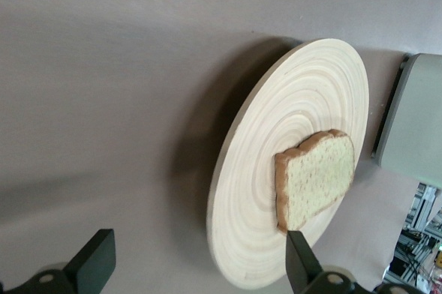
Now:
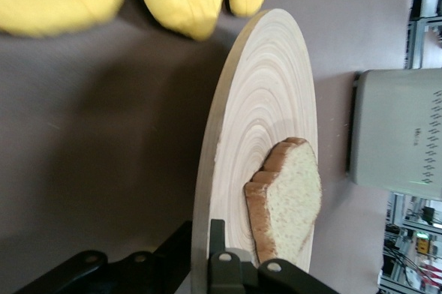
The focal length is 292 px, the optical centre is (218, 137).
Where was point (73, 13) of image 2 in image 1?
out of view
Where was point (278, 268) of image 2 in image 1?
on the gripper
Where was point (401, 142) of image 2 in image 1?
[437, 132]
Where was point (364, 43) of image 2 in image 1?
[423, 24]
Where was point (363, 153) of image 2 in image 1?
[394, 136]
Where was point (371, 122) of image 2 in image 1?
[409, 106]
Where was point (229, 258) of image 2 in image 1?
on the gripper
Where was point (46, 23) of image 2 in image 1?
out of view
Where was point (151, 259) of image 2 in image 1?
on the gripper
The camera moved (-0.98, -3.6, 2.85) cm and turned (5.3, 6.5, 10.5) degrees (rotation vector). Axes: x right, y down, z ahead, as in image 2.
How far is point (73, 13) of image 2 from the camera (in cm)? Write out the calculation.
In image 1: out of view, so can't triangulate
Estimated depth ≈ 13.6 cm
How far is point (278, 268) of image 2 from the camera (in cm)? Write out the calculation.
In image 1: it moves with the camera, so can't triangulate
Estimated depth ≈ 10.8 cm
